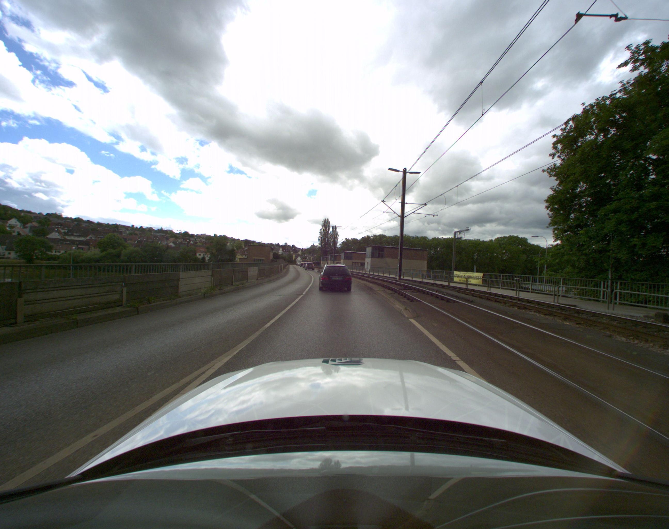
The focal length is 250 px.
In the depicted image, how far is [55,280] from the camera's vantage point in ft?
23.0

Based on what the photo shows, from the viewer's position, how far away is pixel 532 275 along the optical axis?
17.3 metres

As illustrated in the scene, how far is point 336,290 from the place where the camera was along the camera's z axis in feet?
44.1

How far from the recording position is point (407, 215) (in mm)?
21350

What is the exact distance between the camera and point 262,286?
15042 millimetres

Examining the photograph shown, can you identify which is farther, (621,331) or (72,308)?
(621,331)

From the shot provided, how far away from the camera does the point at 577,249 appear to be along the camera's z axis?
13591 mm

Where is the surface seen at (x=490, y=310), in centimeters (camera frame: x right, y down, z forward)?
(461, 143, 765)

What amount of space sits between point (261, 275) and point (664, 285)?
2187 cm

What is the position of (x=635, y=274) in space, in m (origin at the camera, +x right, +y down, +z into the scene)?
(14.41, 0.55, 12.19)

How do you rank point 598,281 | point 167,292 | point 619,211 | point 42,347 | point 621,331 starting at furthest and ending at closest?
point 598,281, point 619,211, point 167,292, point 621,331, point 42,347

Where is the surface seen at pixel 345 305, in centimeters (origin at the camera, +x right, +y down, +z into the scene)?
(22, 150, 899)

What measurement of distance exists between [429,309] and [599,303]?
11000 mm

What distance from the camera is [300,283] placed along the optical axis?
56.2 ft

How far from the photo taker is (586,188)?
1443 cm

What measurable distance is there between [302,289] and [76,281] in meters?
8.63

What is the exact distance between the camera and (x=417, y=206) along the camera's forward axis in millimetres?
23022

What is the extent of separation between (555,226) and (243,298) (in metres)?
19.9

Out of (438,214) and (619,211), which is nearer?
(619,211)

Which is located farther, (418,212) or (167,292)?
(418,212)

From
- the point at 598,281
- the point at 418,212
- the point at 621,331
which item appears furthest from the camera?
the point at 418,212

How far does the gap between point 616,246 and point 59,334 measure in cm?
2108

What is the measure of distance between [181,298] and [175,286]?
0.71 m
